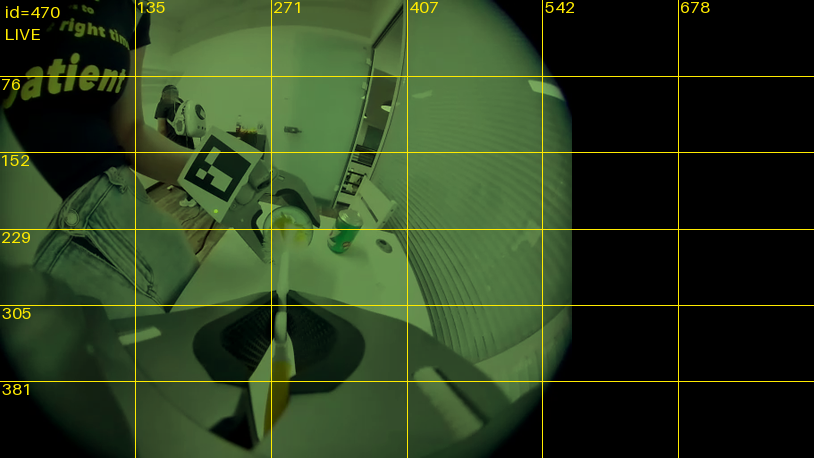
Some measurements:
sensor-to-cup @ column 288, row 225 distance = 0.181 m.
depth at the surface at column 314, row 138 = 1.611 m.
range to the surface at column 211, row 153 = 0.116 m.
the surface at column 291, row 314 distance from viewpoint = 0.090 m.
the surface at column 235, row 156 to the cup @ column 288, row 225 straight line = 0.107 m.
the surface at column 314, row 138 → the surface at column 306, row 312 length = 2.001 m.
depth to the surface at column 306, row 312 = 0.075 m.
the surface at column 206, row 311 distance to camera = 0.063 m.
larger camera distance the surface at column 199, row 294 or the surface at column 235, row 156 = The surface at column 199, row 294.
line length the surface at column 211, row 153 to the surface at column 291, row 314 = 0.161 m.
